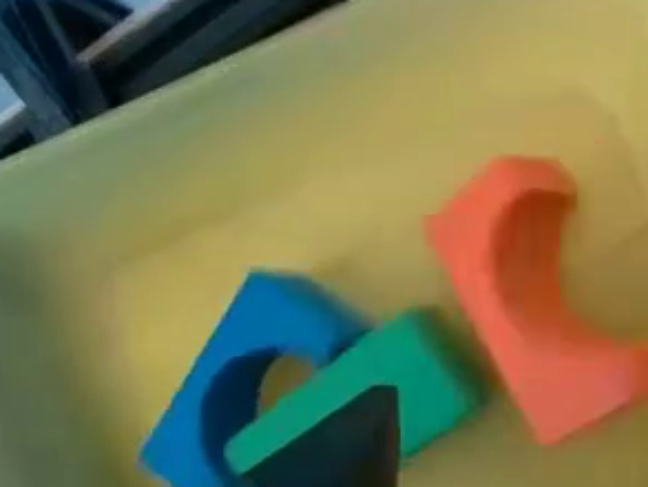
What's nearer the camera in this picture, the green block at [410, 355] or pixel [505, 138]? I'd say the green block at [410, 355].
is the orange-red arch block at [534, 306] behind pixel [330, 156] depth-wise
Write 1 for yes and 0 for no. 0
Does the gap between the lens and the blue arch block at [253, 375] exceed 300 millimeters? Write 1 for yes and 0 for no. 0
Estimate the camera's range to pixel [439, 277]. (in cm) Depth: 20.0 centimeters.
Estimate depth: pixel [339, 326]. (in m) Pixel [339, 326] sits about 0.188 meters away.
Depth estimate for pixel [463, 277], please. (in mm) I'd say 164 millimeters.
